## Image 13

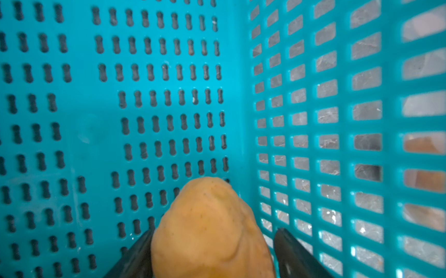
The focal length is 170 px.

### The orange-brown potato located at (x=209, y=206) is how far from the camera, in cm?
7.6

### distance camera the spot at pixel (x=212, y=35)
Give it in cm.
11.8

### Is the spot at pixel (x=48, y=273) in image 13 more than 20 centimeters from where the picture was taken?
no

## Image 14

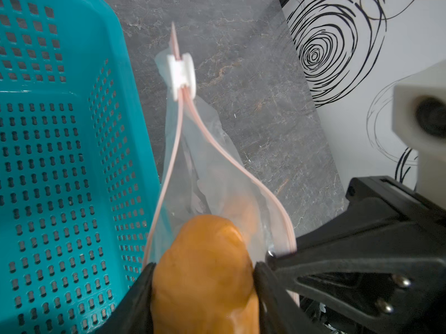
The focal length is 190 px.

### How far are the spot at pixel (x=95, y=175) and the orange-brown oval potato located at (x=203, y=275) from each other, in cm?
20.3

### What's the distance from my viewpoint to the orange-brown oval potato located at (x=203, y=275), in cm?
7.7

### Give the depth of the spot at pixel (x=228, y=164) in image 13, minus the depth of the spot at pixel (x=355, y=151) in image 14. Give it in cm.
-47.1

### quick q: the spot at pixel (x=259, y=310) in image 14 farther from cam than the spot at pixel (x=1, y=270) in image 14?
no

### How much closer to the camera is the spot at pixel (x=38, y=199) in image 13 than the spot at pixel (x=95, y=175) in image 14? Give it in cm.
12.1

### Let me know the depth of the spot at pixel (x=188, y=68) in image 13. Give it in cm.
11.4

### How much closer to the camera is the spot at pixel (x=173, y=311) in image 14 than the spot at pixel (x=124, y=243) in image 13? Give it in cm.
3.5

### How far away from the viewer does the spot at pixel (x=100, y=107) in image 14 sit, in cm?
19.2

